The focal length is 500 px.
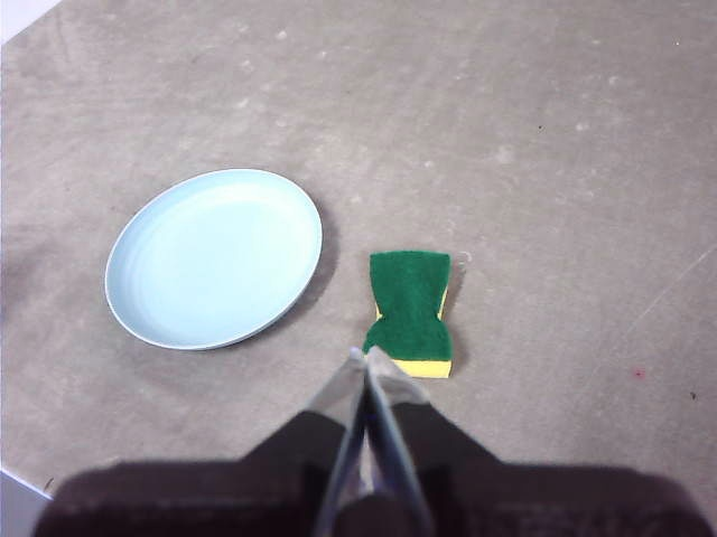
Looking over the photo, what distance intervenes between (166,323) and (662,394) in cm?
39.8

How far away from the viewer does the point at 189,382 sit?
420 millimetres

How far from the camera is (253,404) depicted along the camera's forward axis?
402 mm

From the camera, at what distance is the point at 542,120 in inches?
21.28

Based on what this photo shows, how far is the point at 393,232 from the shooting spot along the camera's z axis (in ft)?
1.574

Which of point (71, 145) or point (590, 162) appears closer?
point (590, 162)

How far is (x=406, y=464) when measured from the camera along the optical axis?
0.080 meters

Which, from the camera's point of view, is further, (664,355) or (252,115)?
(252,115)

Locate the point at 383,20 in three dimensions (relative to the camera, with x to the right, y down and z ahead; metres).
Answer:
(0.022, -0.331, 0.681)

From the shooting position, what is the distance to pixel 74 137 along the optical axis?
0.618m

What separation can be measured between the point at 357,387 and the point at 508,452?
11.51 inches

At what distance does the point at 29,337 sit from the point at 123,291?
0.323 feet

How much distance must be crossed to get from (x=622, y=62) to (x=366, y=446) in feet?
1.975

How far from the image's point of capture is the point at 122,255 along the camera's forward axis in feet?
1.570

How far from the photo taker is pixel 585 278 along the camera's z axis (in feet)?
1.408

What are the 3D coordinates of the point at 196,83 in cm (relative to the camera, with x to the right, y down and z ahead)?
(-21.9, -23.6, 65.0)

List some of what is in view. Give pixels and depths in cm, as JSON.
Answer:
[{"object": "sponge", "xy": [412, 310], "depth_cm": 39.1}]

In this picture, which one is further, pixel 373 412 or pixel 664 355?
pixel 664 355
